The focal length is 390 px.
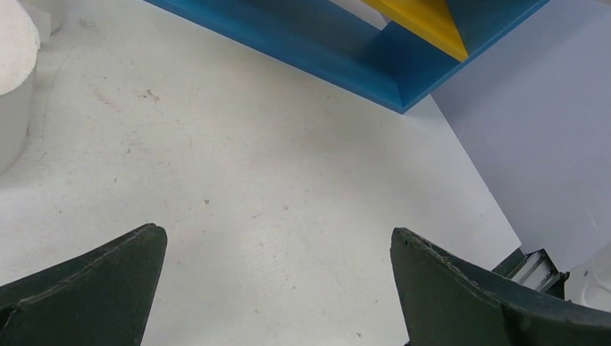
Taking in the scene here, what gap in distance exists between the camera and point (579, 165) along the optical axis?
0.68 meters

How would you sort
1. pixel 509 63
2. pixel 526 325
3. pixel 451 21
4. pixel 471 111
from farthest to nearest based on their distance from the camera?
pixel 471 111 → pixel 509 63 → pixel 451 21 → pixel 526 325

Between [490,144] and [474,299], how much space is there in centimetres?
78.2

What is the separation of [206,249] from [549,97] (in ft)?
2.17

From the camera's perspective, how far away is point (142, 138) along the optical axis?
1.210ft

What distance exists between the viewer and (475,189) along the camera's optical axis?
2.362 ft

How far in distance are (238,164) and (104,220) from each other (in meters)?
0.15

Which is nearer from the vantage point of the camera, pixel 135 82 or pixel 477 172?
pixel 135 82

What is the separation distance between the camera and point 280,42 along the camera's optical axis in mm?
561

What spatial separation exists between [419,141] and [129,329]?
62.9 cm

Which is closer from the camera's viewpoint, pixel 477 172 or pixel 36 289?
pixel 36 289

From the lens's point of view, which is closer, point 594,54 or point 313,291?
point 313,291

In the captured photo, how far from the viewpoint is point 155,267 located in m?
0.14

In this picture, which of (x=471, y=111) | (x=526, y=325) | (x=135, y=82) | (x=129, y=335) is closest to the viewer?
(x=526, y=325)

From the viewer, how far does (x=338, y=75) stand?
0.61 metres

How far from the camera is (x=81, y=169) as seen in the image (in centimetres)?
32.0

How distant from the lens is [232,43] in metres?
0.52

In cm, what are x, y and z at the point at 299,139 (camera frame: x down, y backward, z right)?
(-4.2, -50.1, -0.8)

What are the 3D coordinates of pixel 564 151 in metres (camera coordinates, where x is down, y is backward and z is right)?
(-0.037, -0.696, 0.455)

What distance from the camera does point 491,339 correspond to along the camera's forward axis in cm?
7.5

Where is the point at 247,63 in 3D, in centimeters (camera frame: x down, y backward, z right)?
(-14.3, -51.4, -7.7)

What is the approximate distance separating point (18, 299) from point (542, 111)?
81.3 cm

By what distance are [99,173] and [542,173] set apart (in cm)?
73.2
